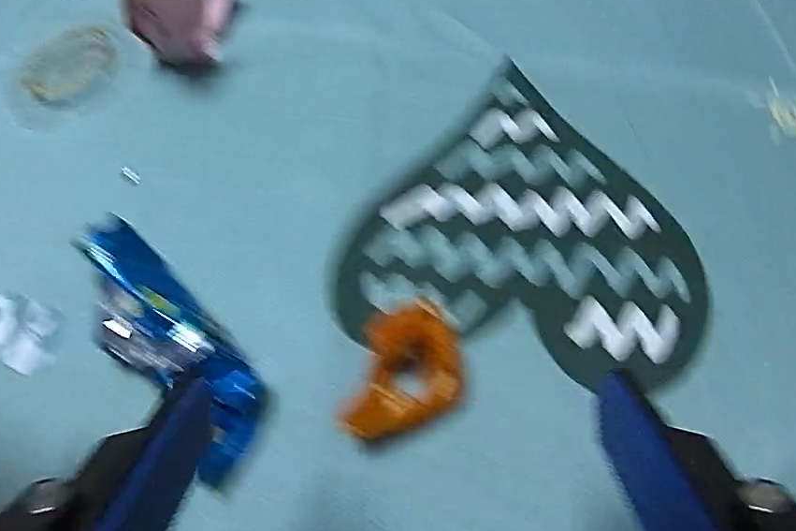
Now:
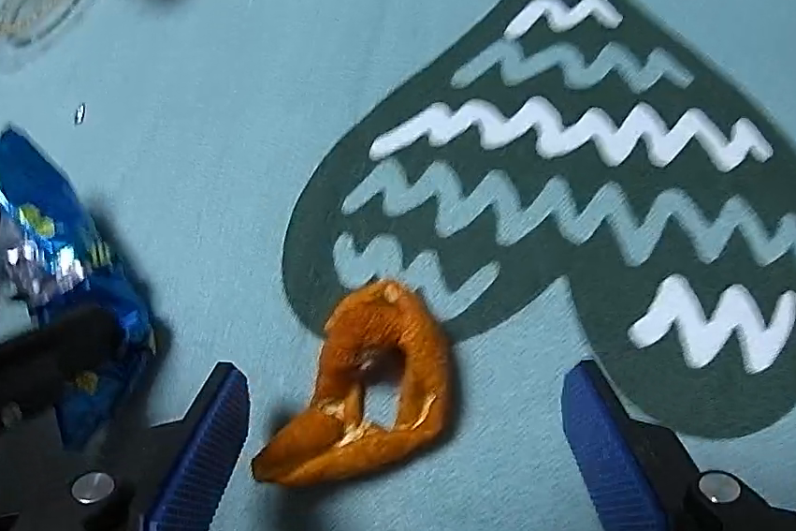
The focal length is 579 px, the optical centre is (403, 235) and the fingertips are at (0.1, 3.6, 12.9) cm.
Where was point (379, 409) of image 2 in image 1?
[410, 387]
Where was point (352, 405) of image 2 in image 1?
[392, 385]
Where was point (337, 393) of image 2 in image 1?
[384, 378]
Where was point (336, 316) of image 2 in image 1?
[384, 323]
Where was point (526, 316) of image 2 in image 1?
[500, 326]
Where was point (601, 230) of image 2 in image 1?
[547, 274]
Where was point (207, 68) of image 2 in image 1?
[245, 149]
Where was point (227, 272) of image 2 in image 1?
[282, 302]
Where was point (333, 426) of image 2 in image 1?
[384, 397]
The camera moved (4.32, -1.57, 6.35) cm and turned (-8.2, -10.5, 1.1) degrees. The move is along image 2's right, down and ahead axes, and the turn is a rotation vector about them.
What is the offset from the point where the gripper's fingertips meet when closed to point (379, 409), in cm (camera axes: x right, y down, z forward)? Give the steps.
Match in image 1: (410, 387)
Lens distortion: small
Corrected for the turn = (410, 387) rotated by (8.2, 10.5, -1.1) degrees = (518, 302)
Disparity in x = 518 − 379 = 139 px
Pixels from centre = 518 − 403 = 115 px
Depth = (focal length × move right − pixels from centre × move ahead) ÷ disparity = (579 × 4.32 − 115 × 6.35) ÷ 139 = (2501.28 − 730.25) ÷ 139 = 1771.03 ÷ 139 = 12.7 cm
Right of the camera = (x − centre x) × depth ÷ focal length = (379 − 403) × 12.7 ÷ 579 = -0.5 cm
Down from the camera = (y − centre y) × depth ÷ focal length = (409 − 235) × 12.7 ÷ 579 = 3.8 cm
From the fingertips = (right, down, depth) − fingertips = (-0.5, 3.8, 12.7) − (0.1, 3.6, 12.9) = (-0.6, 0.2, -0.2) cm
If I closed now, would that point be between the fingertips? yes
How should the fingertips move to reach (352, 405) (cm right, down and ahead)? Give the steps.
Match in image 1: (392, 385)
Lens distortion: small
Corrected for the turn = (392, 385) rotated by (8.2, 10.5, -1.1) degrees = (500, 300)
Disparity in x = 500 − 352 = 148 px
Pixels from centre = 500 − 403 = 97 px
Depth = (focal length × move right − pixels from centre × move ahead) ÷ disparity = (579 × 4.32 − 97 × 6.35) ÷ 148 = (2501.28 − 615.95) ÷ 148 = 1885.33 ÷ 148 = 12.7 cm
Right of the camera ≈ -1.2 cm
Down from the camera ≈ 3.9 cm
From the fingertips = (right, down, depth) − fingertips = (-1.2, 3.9, 12.7) − (0.1, 3.6, 12.9) = (-1.3, 0.3, -0.2) cm
If I closed now, would that point be between the fingertips? yes
